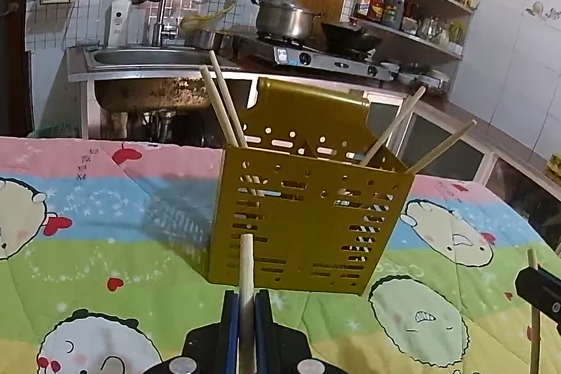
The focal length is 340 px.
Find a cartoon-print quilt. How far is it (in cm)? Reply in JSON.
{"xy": [16, 270], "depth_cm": 25.2}
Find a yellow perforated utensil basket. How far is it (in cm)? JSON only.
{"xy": [321, 216], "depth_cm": 26.4}
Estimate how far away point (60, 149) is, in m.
0.426
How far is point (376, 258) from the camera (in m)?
0.292
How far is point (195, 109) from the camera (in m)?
1.180
